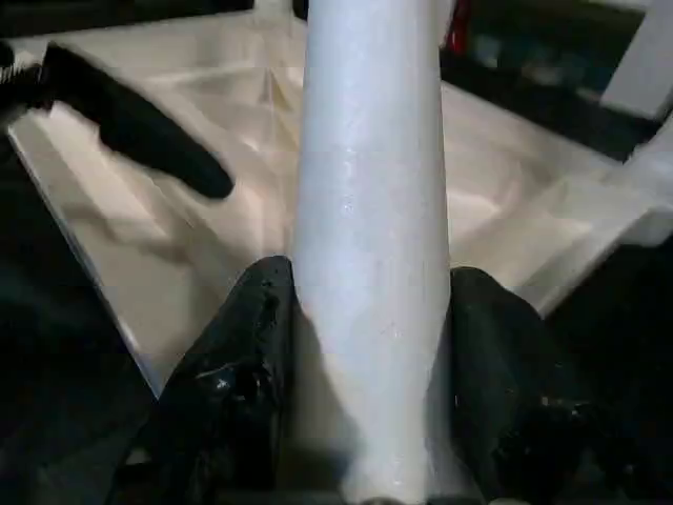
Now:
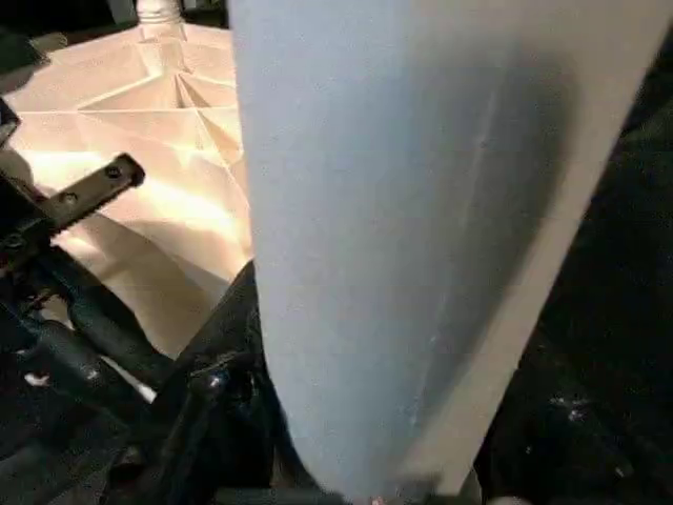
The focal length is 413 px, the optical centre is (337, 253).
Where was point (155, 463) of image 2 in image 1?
on the gripper
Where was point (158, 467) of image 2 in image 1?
on the gripper
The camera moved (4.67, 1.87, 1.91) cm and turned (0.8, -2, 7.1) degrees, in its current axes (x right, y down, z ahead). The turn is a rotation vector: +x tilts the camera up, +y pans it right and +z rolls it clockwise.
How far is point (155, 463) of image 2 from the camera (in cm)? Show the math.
Match in image 1: it moves with the camera, so can't triangulate
Depth ≈ 5.9 cm
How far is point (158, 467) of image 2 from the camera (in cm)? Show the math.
Match in image 1: it moves with the camera, so can't triangulate
Depth ≈ 5.8 cm
